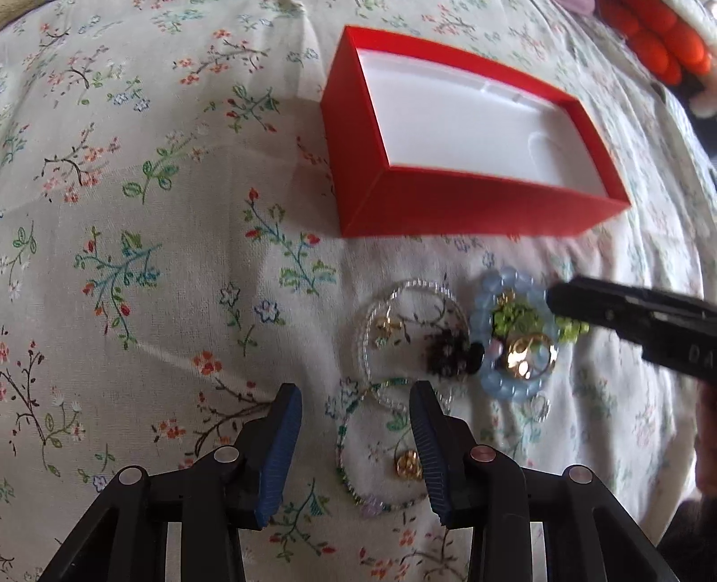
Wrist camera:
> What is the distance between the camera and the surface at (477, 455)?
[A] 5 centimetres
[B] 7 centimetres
[B] 7 centimetres
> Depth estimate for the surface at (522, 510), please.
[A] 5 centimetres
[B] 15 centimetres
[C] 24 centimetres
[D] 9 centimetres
[A] 5 centimetres
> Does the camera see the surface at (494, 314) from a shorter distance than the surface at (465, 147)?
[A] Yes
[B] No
[B] No
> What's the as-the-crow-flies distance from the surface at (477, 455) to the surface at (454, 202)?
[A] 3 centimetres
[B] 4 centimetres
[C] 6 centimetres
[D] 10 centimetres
[D] 10 centimetres
